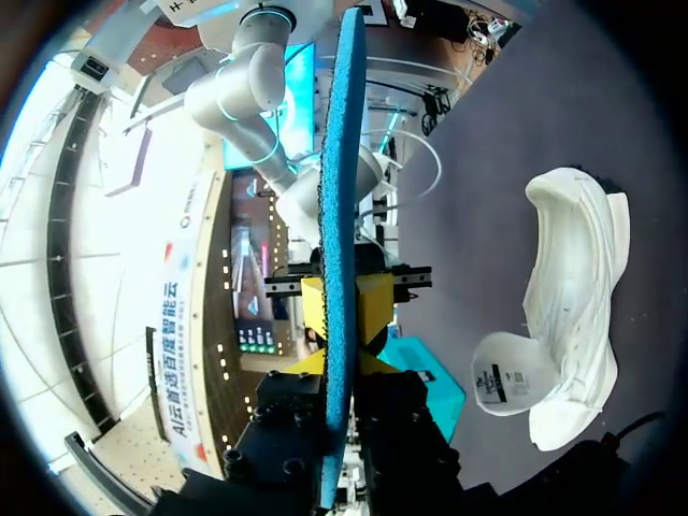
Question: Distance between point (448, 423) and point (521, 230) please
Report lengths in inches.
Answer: roughly 16.7 in

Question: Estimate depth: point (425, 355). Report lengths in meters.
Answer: About 0.589 m.

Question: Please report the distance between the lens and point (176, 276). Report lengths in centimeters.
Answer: 519.9 cm or so.

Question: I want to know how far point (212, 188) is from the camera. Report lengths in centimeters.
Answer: It's roughly 520.0 cm from the lens.

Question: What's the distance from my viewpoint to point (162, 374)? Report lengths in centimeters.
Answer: Close to 410.3 cm.

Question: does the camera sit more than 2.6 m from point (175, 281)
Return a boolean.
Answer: true

